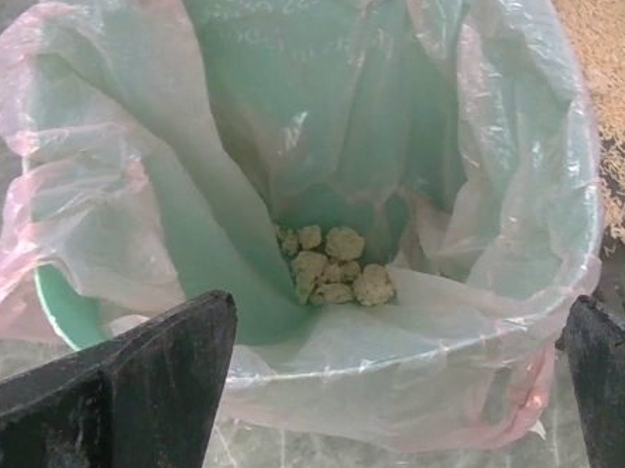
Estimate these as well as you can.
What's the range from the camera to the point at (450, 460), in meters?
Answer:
0.430 meters.
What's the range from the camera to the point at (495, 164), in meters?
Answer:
0.294 meters.
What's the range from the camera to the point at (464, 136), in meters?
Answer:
0.318 meters.
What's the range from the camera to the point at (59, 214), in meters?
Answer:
0.238 meters.
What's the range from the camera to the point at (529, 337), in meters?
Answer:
0.203 meters.
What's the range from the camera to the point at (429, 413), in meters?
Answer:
0.228 meters.
